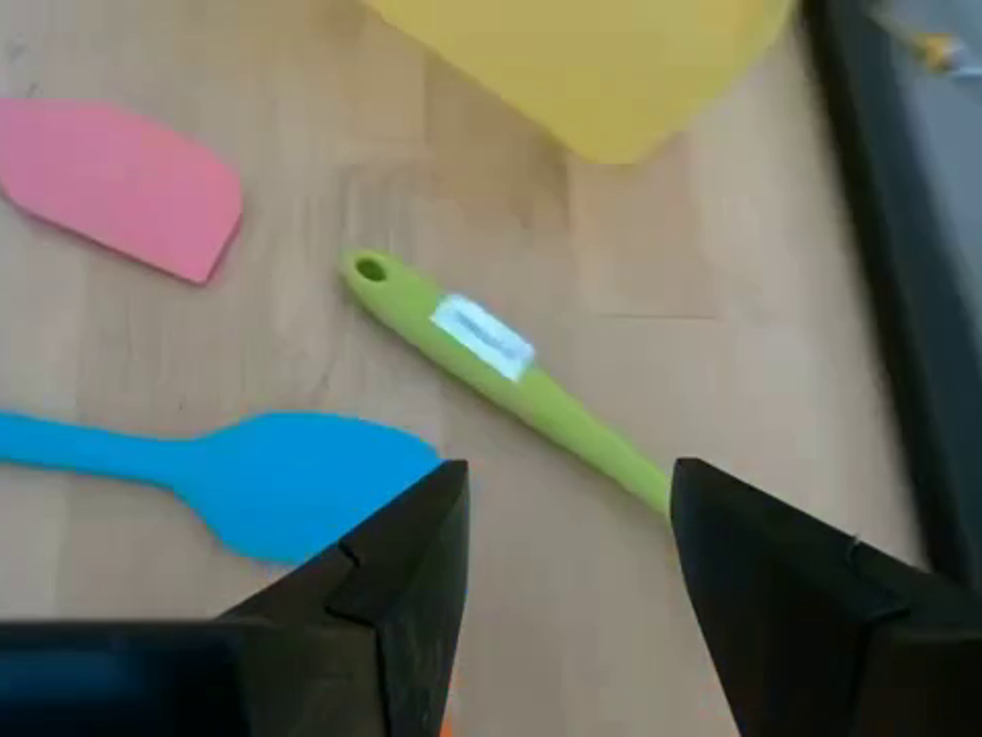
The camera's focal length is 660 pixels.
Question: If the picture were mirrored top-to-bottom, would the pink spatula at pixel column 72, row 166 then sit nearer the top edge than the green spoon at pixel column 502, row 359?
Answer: no

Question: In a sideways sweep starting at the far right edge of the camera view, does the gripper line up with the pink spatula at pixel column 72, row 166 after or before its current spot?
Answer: after

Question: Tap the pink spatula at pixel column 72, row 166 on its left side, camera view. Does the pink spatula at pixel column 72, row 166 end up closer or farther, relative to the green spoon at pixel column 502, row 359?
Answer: closer

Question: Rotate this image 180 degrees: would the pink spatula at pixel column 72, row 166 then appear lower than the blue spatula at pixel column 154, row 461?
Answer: yes

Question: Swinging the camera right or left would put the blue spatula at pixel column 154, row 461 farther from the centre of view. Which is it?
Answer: right

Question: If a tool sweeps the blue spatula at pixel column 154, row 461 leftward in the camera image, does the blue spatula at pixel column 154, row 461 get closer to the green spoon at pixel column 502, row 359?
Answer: no

